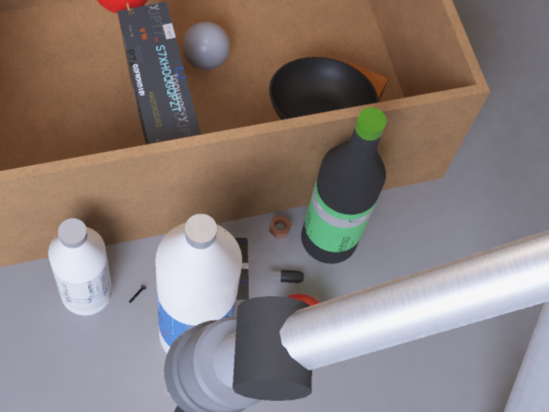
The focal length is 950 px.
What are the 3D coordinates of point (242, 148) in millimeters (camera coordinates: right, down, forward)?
(-36, -66, 1074)

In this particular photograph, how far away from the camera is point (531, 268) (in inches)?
22.08

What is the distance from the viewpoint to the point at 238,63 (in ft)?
4.439

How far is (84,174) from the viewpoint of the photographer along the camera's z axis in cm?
103.4

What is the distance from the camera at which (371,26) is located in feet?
4.607

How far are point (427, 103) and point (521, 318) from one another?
328mm

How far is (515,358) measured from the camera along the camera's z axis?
1.203 m

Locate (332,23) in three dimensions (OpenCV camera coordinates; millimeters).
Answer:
(85, -269, 1400)

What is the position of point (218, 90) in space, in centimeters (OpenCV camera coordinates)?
(-7.9, -16.2, 133.1)

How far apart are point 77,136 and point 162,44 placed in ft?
0.665

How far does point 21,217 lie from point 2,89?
286mm

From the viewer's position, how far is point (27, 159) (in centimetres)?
125.6

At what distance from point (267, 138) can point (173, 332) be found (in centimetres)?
24.2

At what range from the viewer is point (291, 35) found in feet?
4.538

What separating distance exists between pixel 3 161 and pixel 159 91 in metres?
0.263

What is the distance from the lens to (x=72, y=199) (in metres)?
1.079

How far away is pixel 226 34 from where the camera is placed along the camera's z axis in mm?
1315

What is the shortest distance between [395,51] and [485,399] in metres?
0.501
